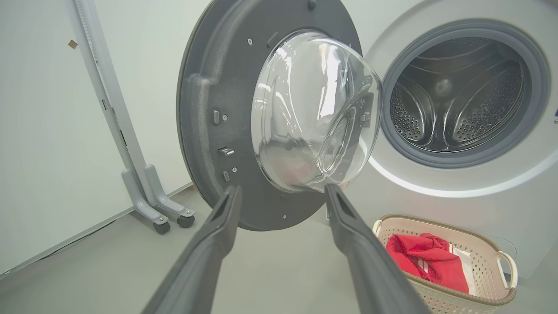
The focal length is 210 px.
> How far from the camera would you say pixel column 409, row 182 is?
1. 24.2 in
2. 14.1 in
1
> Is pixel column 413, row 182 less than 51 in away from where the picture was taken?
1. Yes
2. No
1
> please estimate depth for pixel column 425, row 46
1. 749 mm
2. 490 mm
2
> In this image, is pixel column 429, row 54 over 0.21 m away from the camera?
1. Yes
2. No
1
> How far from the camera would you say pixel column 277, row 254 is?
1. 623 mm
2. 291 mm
1
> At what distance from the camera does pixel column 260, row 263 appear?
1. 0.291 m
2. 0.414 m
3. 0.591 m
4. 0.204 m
3
